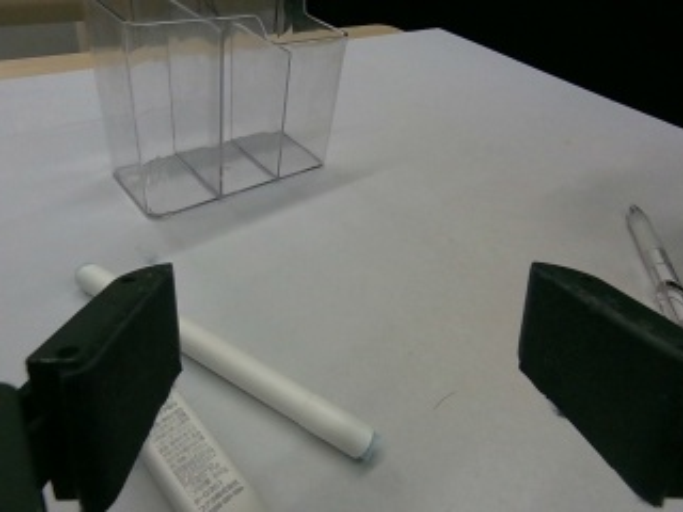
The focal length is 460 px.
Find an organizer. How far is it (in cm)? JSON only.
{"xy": [218, 69], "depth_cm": 22.1}
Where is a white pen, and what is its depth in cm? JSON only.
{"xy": [673, 301], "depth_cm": 24.8}
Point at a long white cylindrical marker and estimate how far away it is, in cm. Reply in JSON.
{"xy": [327, 421], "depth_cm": 16.7}
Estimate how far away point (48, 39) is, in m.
1.514
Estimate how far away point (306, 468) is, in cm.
16.1
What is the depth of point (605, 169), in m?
0.375
